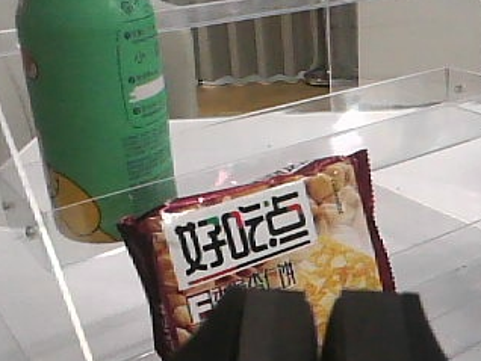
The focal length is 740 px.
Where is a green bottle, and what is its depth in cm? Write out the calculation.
Position in the image: (85, 15)
Edge pixels: (21, 52), (157, 29)
Size in pixels = sqrt((157 - 21)^2 + (52 - 29)^2) = 138 px
Actual size: about 6.5 cm
Depth = focal length * actual size / size in pixels = 740 * 6.5 / 138 = 34.9 cm
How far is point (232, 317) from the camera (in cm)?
10.5
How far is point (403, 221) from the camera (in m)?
0.626
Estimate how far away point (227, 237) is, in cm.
36.1
